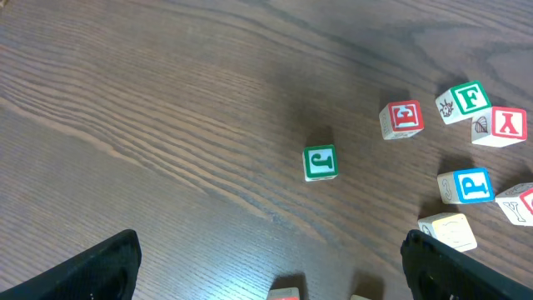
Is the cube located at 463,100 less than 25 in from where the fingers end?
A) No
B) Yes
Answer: B
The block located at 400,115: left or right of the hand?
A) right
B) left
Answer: A
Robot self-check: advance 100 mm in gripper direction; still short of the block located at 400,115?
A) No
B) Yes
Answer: B
